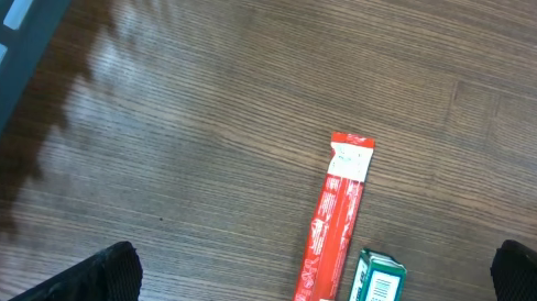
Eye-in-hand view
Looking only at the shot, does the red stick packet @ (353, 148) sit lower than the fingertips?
No
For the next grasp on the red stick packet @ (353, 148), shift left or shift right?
Right
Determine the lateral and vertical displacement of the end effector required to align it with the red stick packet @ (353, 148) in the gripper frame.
Right by 25 mm / down by 48 mm
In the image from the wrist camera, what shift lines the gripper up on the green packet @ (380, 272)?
Right by 39 mm / down by 104 mm
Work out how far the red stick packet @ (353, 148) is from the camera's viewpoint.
About 253 mm
